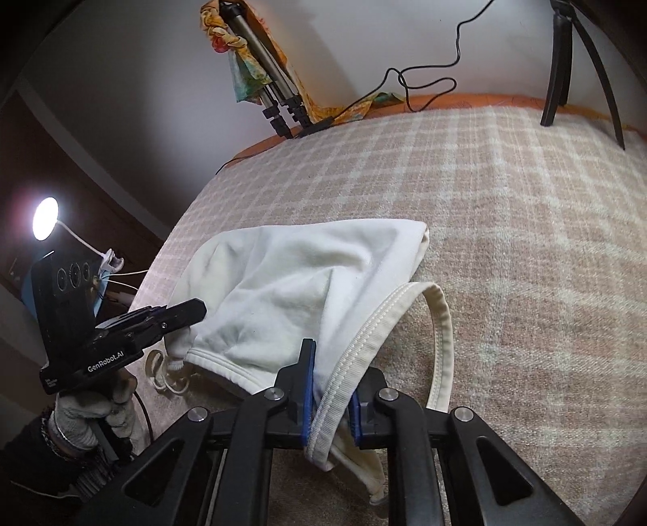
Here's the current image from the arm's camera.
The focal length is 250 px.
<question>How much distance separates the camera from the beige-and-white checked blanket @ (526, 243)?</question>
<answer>4.9 inches.</answer>
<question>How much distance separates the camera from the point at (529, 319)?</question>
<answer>4.1 inches.</answer>
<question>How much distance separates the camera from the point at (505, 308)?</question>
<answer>4.5 inches.</answer>
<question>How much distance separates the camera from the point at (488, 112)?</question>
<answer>8.2 inches.</answer>
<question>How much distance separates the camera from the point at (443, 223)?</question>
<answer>6.4 inches.</answer>
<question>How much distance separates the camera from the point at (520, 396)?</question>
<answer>3.4 inches.</answer>
